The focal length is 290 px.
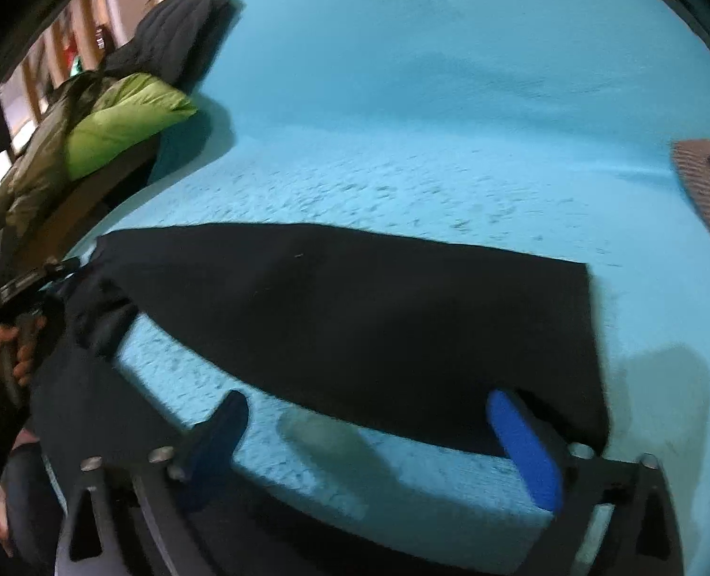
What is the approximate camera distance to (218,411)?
8.2 cm

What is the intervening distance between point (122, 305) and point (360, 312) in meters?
0.204

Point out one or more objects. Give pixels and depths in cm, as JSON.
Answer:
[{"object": "turquoise bed sheet", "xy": [433, 124], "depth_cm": 36.4}]

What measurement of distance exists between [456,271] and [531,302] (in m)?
0.044

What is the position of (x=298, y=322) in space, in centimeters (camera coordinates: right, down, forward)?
(-2.9, 1.8, 14.6)

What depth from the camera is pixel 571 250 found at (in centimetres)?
14.9

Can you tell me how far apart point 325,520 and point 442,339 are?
9.0 cm

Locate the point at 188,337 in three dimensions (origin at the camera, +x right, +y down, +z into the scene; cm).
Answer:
(-10.0, 2.8, 15.4)

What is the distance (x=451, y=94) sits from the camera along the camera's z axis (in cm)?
33.2

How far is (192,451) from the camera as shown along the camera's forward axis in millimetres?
60

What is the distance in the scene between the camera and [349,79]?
1.237 feet

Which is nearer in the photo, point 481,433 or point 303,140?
point 481,433

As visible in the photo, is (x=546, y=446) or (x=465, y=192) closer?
(x=546, y=446)

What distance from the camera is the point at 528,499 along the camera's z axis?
0.069 metres

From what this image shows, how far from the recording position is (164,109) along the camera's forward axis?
429mm

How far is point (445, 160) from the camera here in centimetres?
26.8

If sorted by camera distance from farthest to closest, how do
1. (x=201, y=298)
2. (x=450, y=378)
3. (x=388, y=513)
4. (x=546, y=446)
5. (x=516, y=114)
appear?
(x=516, y=114) > (x=201, y=298) > (x=450, y=378) > (x=388, y=513) > (x=546, y=446)

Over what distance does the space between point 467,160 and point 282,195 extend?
7.44 inches
